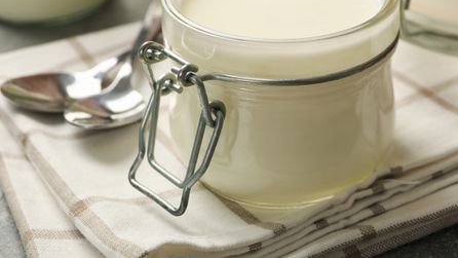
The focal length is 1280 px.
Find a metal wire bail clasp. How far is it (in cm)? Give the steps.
Pixel: (152, 116)
Opposite edges: (170, 50), (177, 215)
Size in pixels = sqrt((177 - 170)^2 + (215 - 50)^2) = 165 px
Physical size: about 5.9 cm
Depth = focal length * physical size / size in pixels = 1280 * 5.9 / 165 = 45.8 cm
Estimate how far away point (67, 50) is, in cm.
58.4
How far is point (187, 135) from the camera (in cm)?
48.0
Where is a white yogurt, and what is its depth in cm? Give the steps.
Pixel: (281, 3)
Opposite edges: (179, 3), (380, 1)
Size in pixels = sqrt((380 - 179)^2 + (3 - 1)^2) = 201 px
Physical size: about 7.7 cm
Depth = focal length * physical size / size in pixels = 1280 * 7.7 / 201 = 49.0 cm
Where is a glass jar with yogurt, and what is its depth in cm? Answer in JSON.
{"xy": [275, 74], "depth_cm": 44.4}
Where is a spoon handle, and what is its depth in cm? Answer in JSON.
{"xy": [149, 24], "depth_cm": 58.4}
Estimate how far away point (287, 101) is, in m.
0.449
